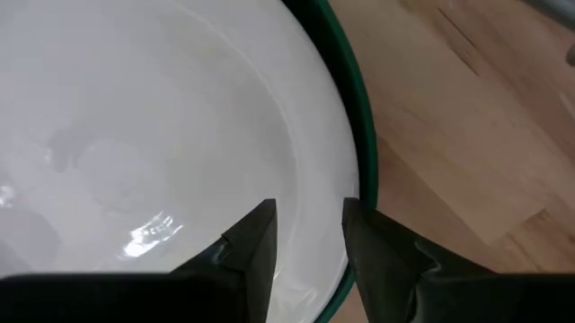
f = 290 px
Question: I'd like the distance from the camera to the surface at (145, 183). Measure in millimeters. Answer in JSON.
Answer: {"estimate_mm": 169}

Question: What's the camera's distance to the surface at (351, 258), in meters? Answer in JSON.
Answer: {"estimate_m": 0.100}

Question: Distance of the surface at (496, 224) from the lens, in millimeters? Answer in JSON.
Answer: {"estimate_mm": 160}

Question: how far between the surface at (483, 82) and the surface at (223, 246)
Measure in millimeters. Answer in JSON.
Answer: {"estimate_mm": 148}

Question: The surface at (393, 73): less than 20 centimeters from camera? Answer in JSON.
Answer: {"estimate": true}

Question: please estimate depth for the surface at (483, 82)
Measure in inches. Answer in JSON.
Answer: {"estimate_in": 5.6}

